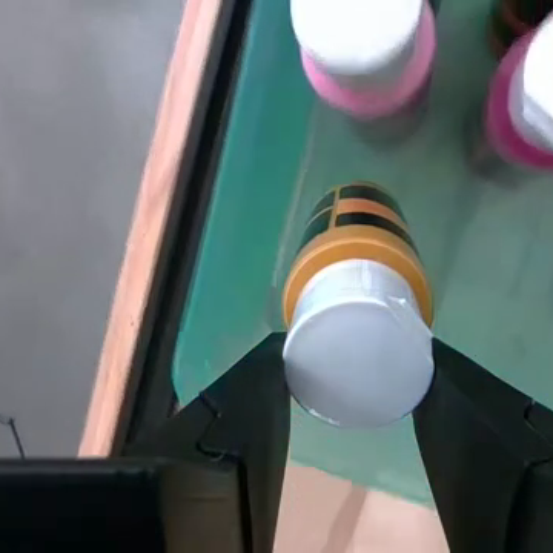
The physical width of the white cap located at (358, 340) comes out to 26mm.
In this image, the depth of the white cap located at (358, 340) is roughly 89mm.
